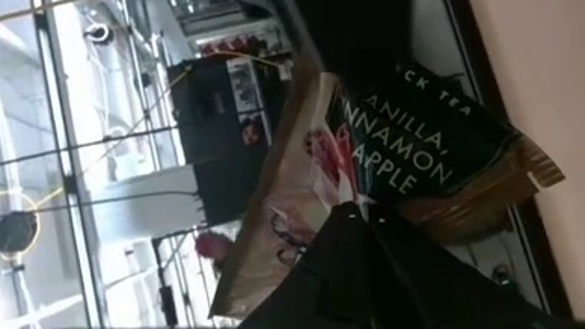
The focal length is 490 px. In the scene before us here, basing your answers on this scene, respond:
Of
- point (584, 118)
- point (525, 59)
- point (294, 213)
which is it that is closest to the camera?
point (294, 213)

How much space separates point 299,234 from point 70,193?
160.07 inches

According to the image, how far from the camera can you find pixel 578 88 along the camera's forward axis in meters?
0.349

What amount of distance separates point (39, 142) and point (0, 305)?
117.9 cm

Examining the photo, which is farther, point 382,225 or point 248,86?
point 248,86

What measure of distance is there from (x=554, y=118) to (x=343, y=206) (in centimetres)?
35.4

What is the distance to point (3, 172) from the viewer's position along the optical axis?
3.593 meters

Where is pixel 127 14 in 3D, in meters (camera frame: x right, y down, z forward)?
(-1.402, -1.279, 4.128)

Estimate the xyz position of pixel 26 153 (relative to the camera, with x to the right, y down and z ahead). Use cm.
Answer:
(-198.2, -8.9, 370.9)

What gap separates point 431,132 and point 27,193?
13.470 feet

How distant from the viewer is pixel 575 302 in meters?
0.427

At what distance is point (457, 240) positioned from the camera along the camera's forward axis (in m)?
0.098

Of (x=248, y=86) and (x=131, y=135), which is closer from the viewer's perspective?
(x=248, y=86)

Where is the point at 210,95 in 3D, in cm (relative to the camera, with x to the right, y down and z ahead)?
(-50.0, -42.3, 299.7)

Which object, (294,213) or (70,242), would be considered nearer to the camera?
(294,213)

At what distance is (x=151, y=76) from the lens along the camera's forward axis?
13.604 ft

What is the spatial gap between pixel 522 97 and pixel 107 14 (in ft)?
14.083

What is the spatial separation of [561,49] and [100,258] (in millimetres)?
3867

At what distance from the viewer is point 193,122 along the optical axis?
2999 millimetres

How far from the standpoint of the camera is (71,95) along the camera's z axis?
392.4 centimetres

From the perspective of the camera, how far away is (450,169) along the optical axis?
0.319 feet

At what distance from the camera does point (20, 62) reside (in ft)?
12.489

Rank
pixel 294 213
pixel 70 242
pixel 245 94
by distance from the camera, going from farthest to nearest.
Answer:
pixel 70 242, pixel 245 94, pixel 294 213
